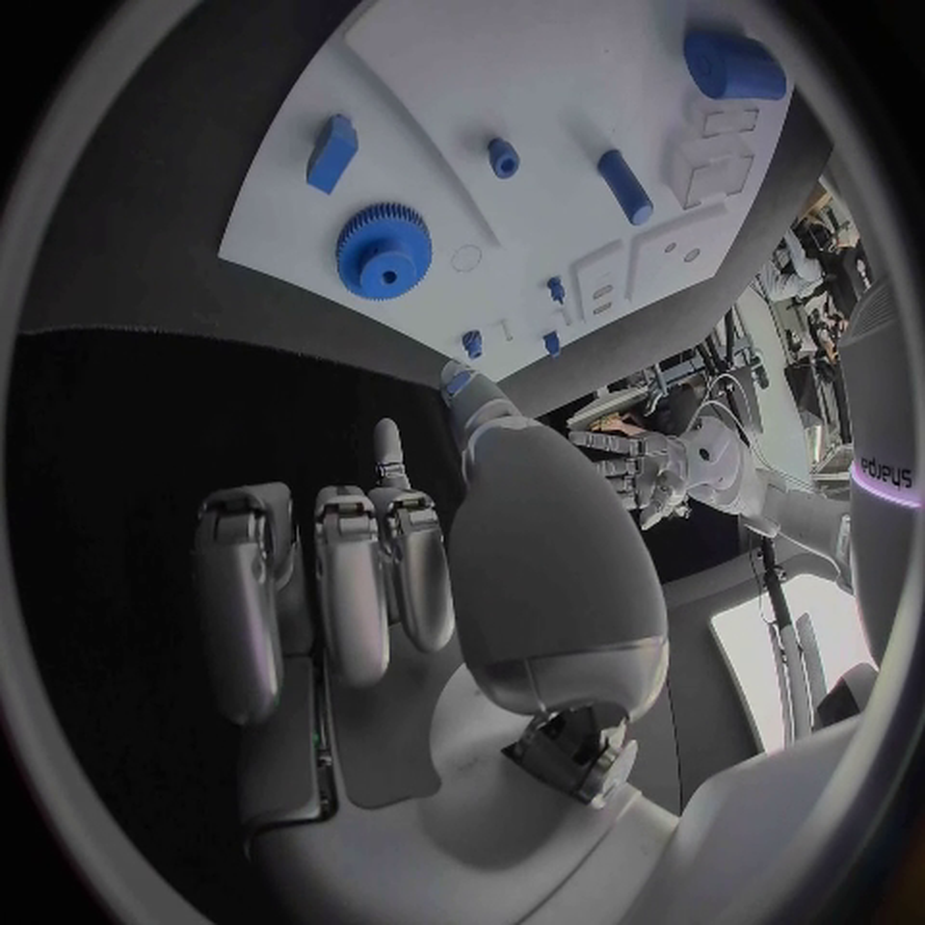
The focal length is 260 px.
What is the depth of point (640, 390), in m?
1.44
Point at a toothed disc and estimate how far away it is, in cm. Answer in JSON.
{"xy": [388, 253], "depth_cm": 12.3}
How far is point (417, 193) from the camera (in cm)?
11.3
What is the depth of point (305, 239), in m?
0.11
